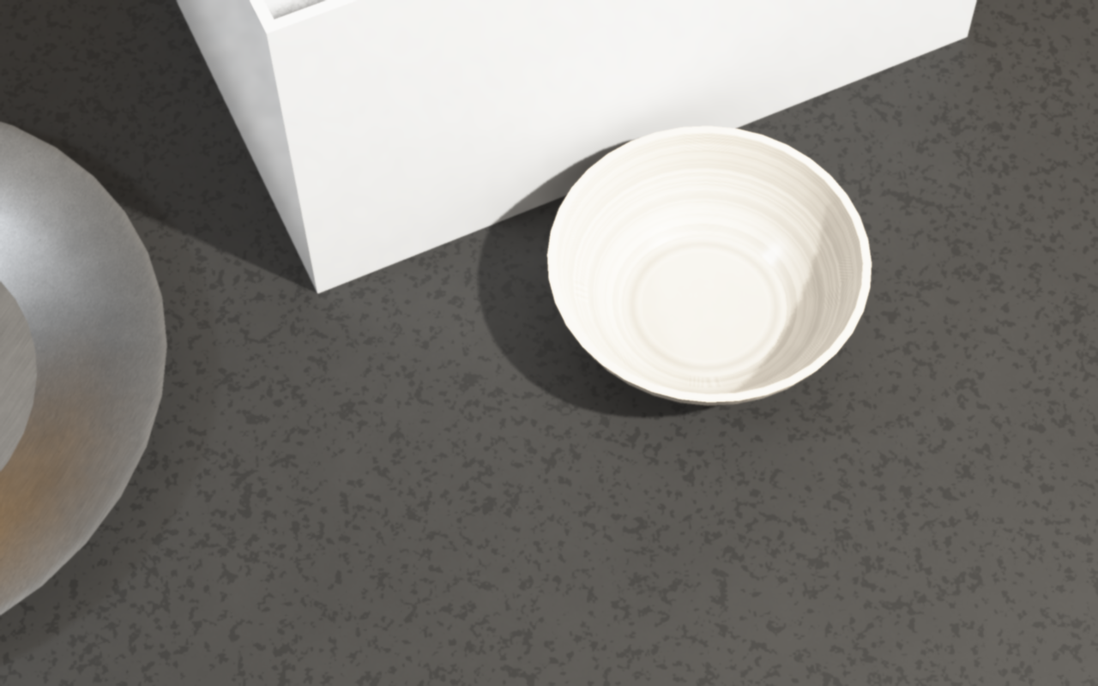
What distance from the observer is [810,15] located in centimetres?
86.9

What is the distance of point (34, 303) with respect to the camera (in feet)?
2.852

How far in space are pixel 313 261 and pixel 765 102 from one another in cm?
20.1

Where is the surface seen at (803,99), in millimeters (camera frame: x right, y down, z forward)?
(107, -103, 920)

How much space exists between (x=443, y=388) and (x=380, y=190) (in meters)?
0.082

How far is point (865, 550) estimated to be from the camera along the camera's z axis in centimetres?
82.0

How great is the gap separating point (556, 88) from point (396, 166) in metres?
0.068

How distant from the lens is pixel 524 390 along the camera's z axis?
85.5 cm

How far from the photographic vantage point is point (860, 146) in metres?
0.910

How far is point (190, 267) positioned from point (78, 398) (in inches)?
2.96

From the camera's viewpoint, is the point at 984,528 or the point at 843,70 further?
the point at 843,70

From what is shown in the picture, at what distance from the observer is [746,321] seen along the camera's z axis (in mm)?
865

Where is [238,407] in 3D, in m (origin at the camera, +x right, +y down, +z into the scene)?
(-0.121, 0.025, 0.852)

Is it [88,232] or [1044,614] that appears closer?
[1044,614]

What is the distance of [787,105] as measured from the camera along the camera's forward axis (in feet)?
3.013

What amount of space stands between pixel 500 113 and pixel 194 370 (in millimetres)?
159

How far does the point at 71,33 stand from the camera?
94.2cm

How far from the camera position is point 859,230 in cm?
84.4

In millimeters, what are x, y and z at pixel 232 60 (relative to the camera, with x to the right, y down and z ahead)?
(-123, -109, 847)

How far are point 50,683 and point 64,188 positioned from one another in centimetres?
20.5
